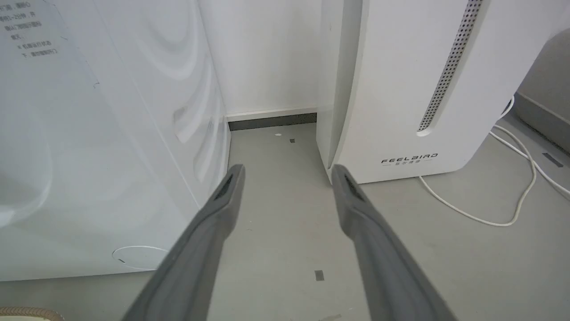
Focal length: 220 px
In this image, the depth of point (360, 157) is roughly fifty-one centimetres.
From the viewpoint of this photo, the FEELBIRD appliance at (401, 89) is thirty-nine centimetres away.
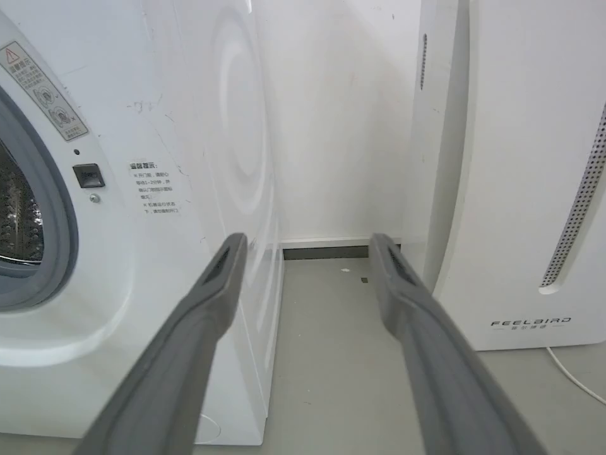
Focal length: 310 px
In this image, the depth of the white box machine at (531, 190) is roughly forty-one centimetres.
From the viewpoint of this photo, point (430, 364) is seven centimetres away.
